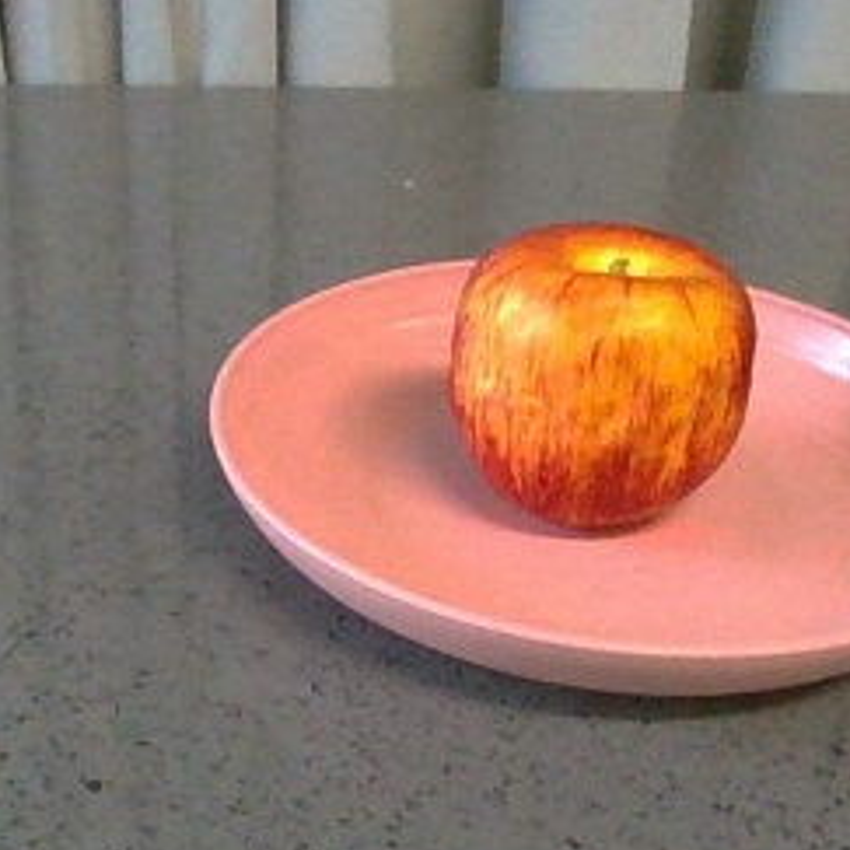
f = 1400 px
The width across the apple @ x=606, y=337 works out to 0.07 metres.
